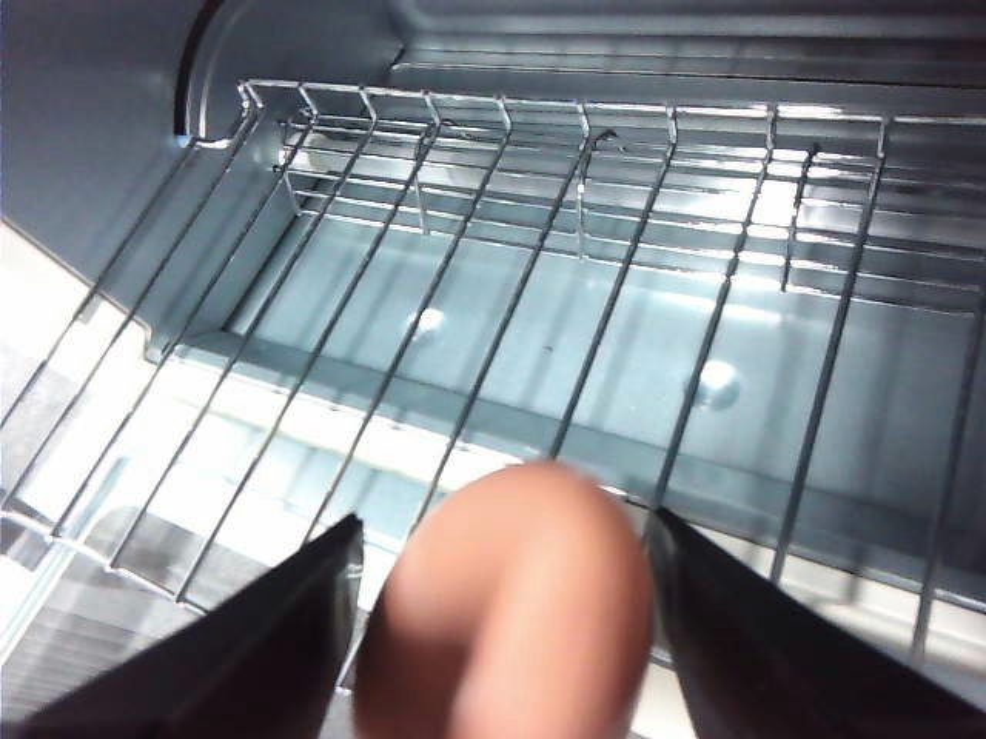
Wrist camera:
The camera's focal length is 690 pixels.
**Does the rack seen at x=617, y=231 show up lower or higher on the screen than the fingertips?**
In the photo, the rack seen at x=617, y=231 appears higher than the fingertips.

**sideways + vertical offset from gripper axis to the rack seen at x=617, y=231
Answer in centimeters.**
Go 3.8 cm right and 2.9 cm up.

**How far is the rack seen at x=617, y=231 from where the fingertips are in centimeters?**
Roughly 14.3 cm.

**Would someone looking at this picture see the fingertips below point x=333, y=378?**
Yes.

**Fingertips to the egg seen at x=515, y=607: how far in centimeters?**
About 2.8 cm from the egg seen at x=515, y=607.

